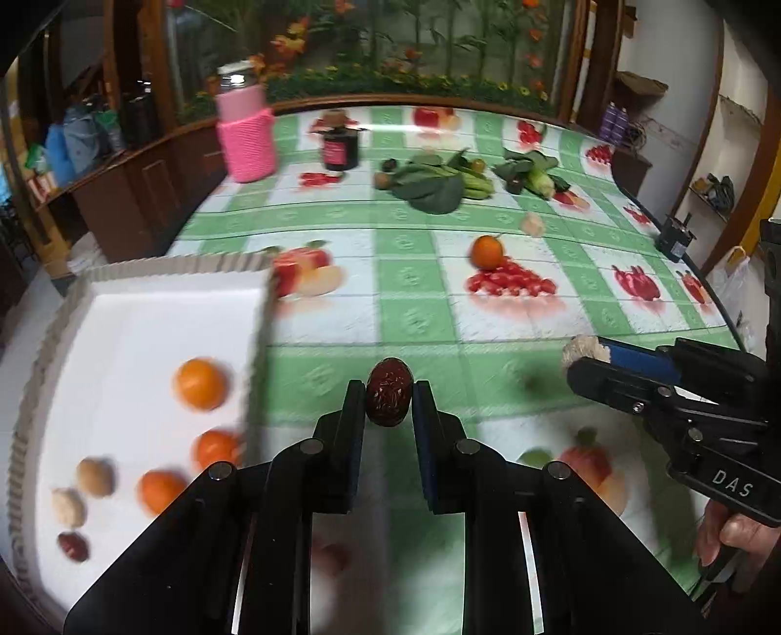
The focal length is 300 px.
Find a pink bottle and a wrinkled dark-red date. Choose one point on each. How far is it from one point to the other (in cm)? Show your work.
Pink bottle: at (245, 129), depth ≈ 31.3 cm
Wrinkled dark-red date: at (389, 387), depth ≈ 11.6 cm
Offset in the image plane ≈ 34.1 cm
Depth offset = 31.3 - 11.6 = 19.7 cm
Straight-line distance = √(offset in the image plane² + depth offset²) = √(34.1² + 19.7²) = 39.4 cm
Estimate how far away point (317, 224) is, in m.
0.30
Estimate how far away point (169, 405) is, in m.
0.16
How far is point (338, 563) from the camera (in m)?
0.12
